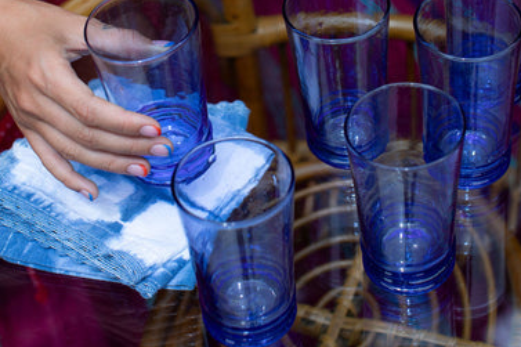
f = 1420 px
[request] What is the distance between the camera and the glass rim at (250,219) (centimeters)?
[reply] 89.5 cm
[request] Camera distance of the tall blue glass at (406,183) (centimeters)?
[reply] 92.6 cm
[request] what is distance of the glass base at (409,275) to the camera
(in centimeters)
[reply] 98.9 cm
[request] Where along the depth axis is pixel (250,248), counting from the camera (centimeters)?
[reply] 91.6 cm
[request] Tell me the distance between the camera and pixel (65,235). (in centimeters)
[reply] 102.2 cm
